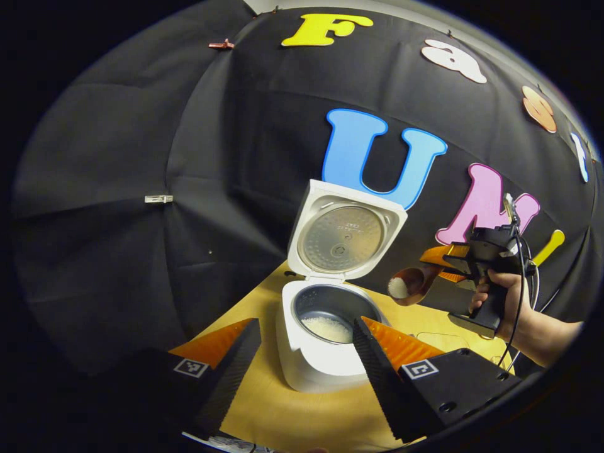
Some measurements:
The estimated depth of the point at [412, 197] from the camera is 50.0 cm.
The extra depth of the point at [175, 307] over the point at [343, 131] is 13.4 cm.
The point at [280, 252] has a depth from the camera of 77.3 cm.
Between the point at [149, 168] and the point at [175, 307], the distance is 58.4 cm.
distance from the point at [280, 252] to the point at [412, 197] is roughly 52.1 cm
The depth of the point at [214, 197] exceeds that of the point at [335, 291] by 17.4 cm.
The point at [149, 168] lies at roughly 44.4 cm from the camera.
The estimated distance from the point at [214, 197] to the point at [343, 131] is 48.3 cm.
